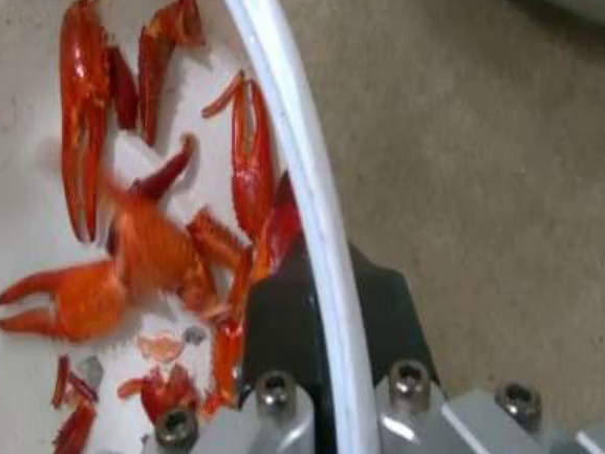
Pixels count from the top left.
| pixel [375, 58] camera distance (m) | 0.815 |
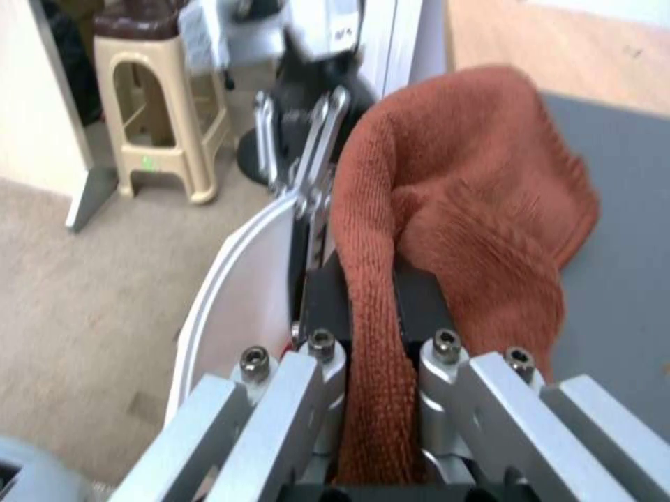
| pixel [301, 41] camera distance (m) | 0.193 |
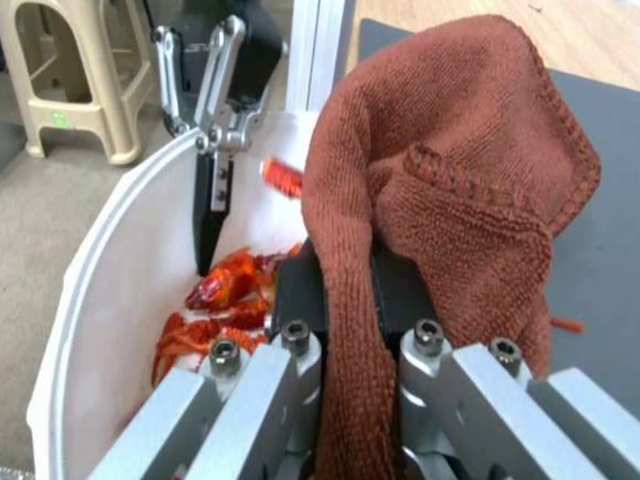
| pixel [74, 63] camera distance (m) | 1.211 |
